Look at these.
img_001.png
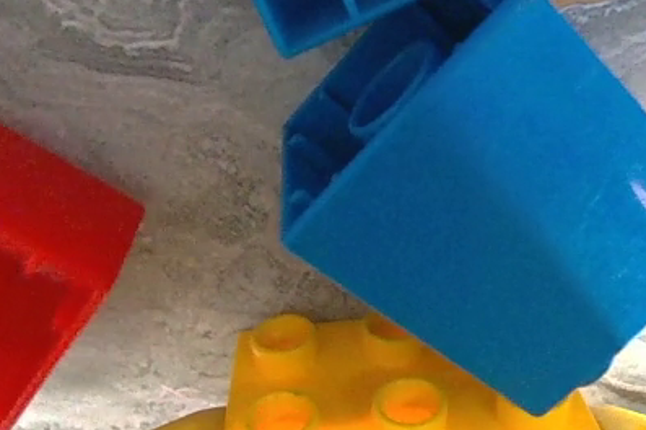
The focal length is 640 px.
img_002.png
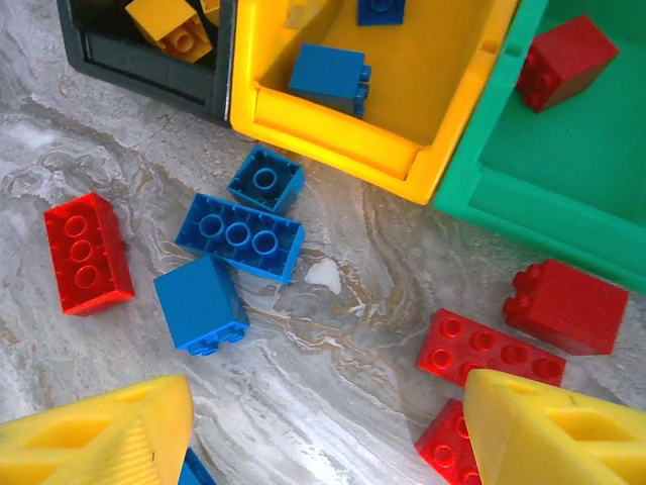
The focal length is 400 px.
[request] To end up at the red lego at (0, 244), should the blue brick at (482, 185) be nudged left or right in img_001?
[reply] left
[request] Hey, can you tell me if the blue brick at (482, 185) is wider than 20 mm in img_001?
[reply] yes
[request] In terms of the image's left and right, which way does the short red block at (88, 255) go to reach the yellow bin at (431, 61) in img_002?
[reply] right
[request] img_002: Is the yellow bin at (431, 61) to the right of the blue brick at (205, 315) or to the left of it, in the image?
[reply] right
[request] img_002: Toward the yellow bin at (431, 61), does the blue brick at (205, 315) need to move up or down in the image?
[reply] up
